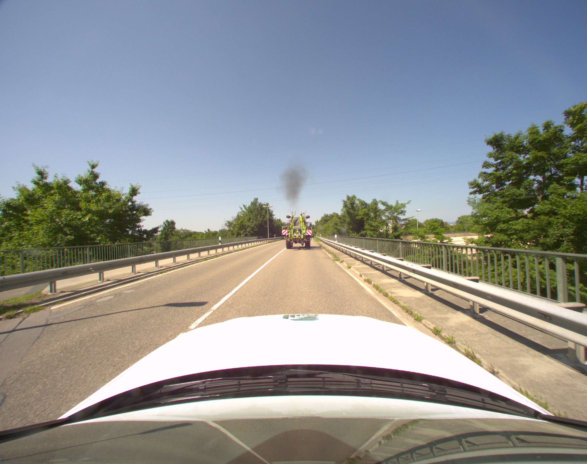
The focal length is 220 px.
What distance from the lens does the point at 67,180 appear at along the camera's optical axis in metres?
14.9

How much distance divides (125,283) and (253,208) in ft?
159

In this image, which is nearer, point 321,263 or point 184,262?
point 321,263

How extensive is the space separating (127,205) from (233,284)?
48.7ft

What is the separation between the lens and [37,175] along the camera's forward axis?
1473 cm

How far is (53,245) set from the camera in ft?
38.4

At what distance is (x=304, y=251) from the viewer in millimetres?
17501

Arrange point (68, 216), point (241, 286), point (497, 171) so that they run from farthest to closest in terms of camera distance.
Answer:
point (497, 171)
point (68, 216)
point (241, 286)

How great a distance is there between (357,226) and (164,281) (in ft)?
77.1

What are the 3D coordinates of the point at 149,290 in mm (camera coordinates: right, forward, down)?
(-4246, 6293, 1684)

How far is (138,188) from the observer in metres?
16.2

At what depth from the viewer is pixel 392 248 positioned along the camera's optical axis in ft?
30.0

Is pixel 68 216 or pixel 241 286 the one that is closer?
pixel 241 286

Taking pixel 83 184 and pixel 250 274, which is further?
pixel 83 184

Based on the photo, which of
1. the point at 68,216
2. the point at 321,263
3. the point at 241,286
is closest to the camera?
the point at 241,286

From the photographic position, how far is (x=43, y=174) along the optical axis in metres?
14.8

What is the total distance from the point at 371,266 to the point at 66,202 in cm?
1970

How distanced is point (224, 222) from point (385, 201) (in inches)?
1576

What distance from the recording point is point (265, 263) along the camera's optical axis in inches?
442

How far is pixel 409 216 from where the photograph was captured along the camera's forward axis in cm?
2243

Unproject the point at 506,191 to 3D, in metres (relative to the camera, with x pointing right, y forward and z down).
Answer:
(14.80, 15.55, -2.77)

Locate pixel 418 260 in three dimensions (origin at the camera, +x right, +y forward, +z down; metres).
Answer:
(3.89, 7.09, 0.94)

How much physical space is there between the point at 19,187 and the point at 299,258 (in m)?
18.7
